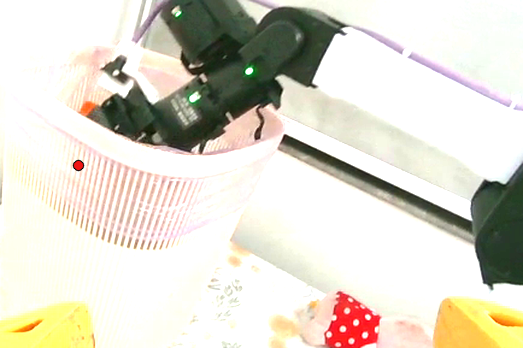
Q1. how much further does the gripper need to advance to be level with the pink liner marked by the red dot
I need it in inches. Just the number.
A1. 10.8

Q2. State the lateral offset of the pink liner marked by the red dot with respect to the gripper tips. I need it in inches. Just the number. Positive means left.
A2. +5.9

